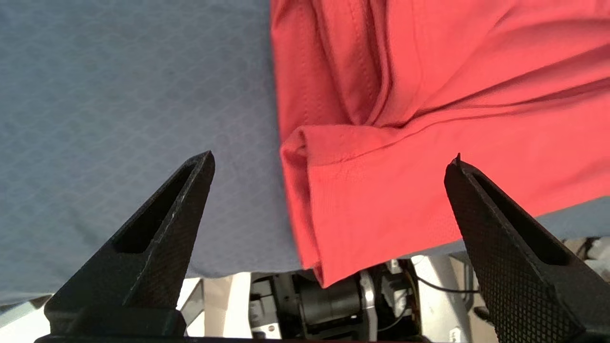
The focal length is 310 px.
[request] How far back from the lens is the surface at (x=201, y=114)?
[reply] ~149 millimeters
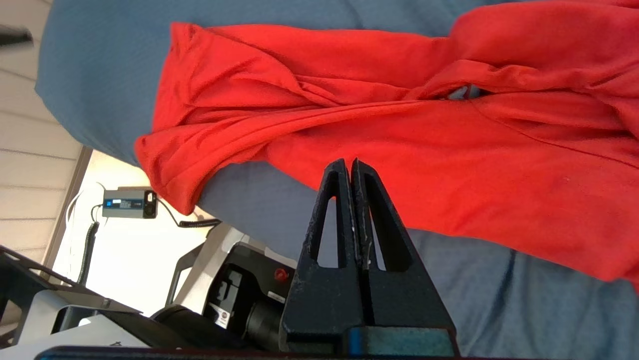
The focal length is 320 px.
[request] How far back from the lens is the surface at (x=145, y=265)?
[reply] ~1233 millimeters
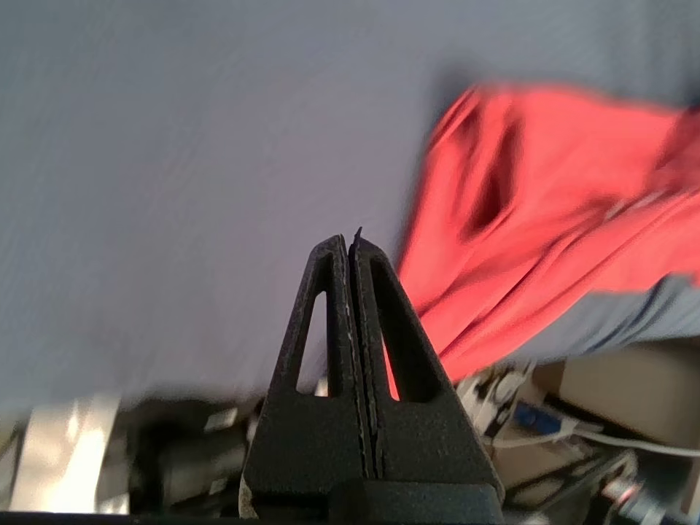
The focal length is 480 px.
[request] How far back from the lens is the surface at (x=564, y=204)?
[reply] ~326 millimeters
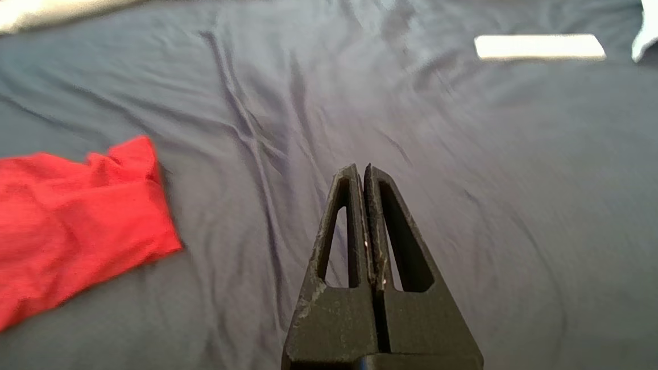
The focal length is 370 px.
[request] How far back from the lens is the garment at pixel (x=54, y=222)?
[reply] ~345 millimeters
